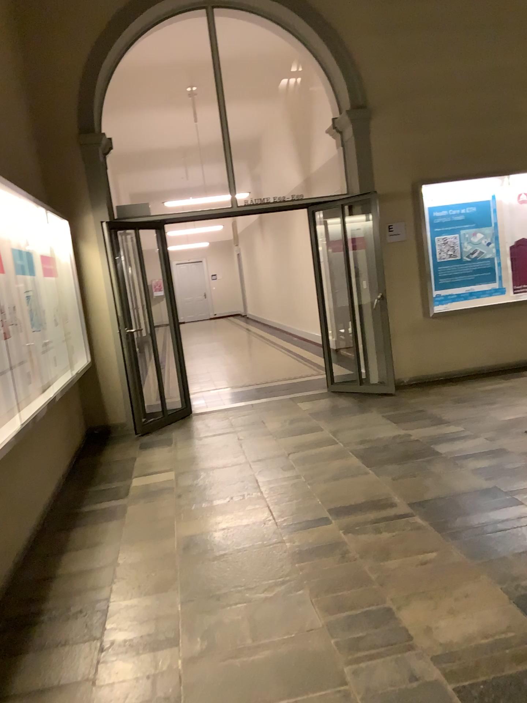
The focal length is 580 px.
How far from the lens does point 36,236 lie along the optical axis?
167 inches

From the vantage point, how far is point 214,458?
4664mm

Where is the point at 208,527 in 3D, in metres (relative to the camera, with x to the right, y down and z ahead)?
(-0.31, 1.07, 3.41)

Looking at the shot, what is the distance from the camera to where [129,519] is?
3672mm

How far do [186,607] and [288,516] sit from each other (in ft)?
3.18

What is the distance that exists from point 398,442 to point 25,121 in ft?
12.8

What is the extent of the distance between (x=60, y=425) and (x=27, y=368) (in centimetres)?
87

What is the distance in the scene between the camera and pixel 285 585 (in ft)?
8.81

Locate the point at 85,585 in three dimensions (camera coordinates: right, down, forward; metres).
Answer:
(-0.89, 1.21, 2.92)

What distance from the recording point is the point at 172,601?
2668mm

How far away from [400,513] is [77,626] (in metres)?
1.77

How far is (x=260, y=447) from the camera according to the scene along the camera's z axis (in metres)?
4.79

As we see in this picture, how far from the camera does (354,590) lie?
8.43ft

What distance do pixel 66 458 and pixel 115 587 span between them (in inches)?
80.9

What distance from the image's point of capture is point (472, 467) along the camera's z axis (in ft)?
12.5

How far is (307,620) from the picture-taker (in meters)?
2.40

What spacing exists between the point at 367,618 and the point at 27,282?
2.97 meters

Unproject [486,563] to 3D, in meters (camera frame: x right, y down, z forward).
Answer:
(1.02, 1.00, 2.66)
